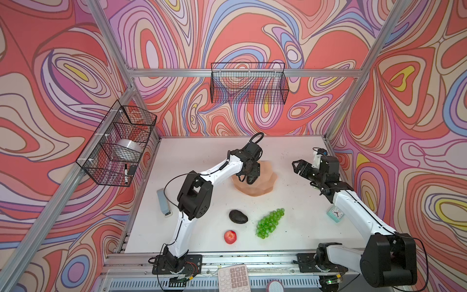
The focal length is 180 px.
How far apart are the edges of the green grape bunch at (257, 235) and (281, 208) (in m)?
0.185
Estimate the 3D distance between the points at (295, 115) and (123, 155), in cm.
98.9
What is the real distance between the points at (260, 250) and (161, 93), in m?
0.965
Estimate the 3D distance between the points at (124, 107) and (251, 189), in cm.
74.5
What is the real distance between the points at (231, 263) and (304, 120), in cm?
94.2
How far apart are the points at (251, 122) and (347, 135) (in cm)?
58.9
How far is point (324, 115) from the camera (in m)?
1.169
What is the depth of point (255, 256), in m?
0.784
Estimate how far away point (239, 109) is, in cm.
112.7
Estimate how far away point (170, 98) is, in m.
1.052
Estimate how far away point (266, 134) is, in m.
1.273
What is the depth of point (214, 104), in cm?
109.1
